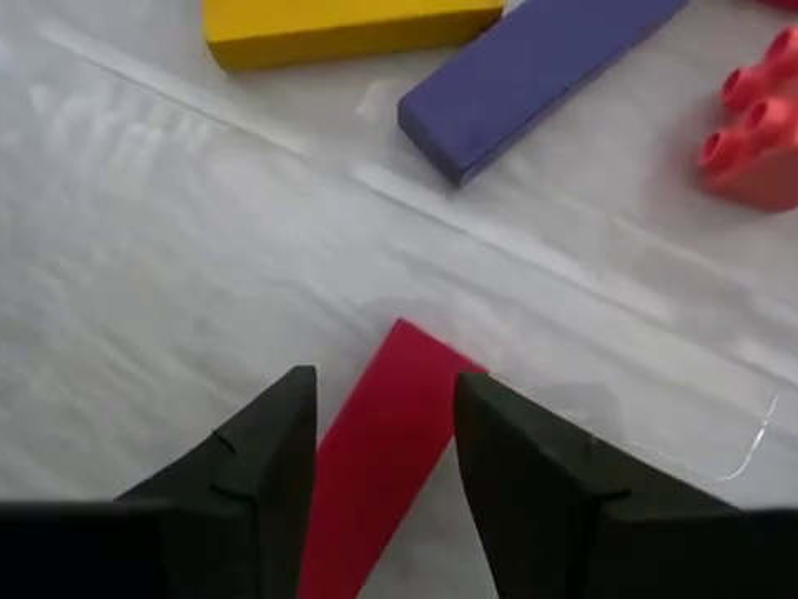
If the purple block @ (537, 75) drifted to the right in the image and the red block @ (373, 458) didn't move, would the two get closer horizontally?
no
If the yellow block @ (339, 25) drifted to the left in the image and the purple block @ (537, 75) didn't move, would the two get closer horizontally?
no
